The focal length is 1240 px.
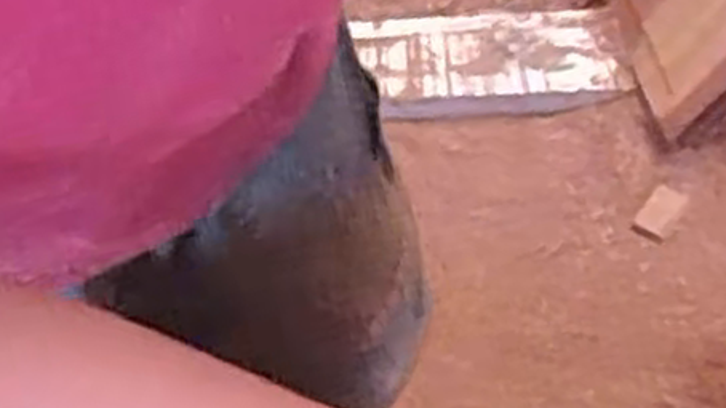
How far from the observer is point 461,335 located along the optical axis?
59.09 inches

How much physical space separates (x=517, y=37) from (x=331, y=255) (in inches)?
39.93

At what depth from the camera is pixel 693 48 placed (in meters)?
1.54

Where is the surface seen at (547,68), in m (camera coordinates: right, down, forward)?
(0.246, -0.181, 1.649)

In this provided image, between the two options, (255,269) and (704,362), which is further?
(704,362)

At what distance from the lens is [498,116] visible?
1.63m

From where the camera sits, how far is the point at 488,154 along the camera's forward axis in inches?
63.41

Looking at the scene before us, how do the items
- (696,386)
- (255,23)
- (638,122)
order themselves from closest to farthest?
1. (255,23)
2. (696,386)
3. (638,122)

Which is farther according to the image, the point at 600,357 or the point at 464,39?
the point at 464,39

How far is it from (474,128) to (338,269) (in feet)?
3.00

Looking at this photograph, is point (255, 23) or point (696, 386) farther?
point (696, 386)

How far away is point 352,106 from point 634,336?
897mm

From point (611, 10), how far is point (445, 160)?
314 millimetres

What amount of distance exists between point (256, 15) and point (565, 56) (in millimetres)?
1308

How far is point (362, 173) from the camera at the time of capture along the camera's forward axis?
2.299ft

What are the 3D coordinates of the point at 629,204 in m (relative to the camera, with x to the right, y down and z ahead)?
(0.333, 0.000, 1.557)

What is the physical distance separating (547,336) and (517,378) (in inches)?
2.49

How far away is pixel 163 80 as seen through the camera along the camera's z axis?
15.65 inches

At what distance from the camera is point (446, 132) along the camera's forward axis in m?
1.62

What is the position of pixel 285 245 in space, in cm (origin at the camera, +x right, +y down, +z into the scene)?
(-4.3, 2.3, 68.6)

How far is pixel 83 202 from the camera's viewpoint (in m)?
0.46

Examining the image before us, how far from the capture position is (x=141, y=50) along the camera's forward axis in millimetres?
374

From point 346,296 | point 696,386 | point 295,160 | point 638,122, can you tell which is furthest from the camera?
point 638,122
